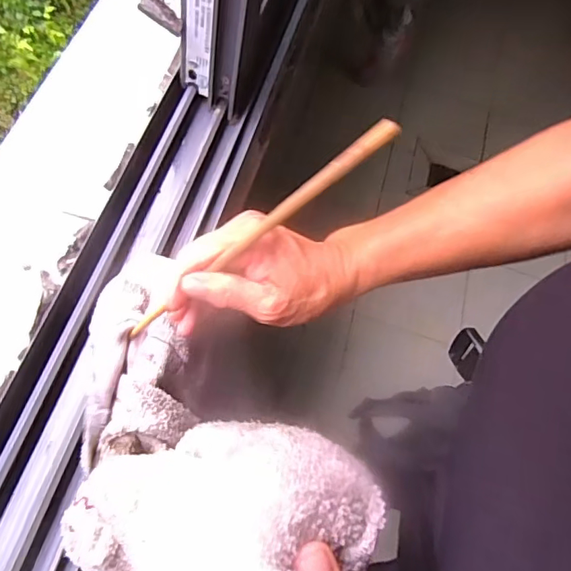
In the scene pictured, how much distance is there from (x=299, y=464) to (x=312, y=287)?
0.156 metres

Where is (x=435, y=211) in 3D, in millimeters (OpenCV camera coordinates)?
(99, -49, 331)

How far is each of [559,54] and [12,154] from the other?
7.124ft

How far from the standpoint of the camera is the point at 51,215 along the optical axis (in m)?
0.397

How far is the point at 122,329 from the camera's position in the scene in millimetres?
354

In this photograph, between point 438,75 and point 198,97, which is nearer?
point 198,97

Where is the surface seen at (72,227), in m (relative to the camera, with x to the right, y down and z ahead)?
(-0.168, -0.046, 0.394)

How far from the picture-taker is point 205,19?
0.393 m

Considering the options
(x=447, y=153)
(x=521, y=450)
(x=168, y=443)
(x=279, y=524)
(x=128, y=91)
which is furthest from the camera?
(x=447, y=153)

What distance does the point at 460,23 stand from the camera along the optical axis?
72.05 inches

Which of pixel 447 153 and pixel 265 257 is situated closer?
pixel 265 257

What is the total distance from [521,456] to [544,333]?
5.4 cm

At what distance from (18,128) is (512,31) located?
6.594ft

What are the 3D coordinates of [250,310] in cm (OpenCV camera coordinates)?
(-2.2, 1.5, 31.1)

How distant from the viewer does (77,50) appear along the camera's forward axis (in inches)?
18.38

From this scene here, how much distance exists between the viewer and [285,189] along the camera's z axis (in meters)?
1.690

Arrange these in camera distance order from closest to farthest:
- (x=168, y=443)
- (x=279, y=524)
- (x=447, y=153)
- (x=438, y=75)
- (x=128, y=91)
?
(x=279, y=524)
(x=168, y=443)
(x=128, y=91)
(x=447, y=153)
(x=438, y=75)

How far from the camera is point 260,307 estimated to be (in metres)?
0.309

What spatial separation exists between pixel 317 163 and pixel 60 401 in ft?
4.906

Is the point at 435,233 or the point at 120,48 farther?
the point at 120,48

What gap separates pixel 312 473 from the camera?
172mm

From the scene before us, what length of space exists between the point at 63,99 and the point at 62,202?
111 millimetres

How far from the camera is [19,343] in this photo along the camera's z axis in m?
0.350
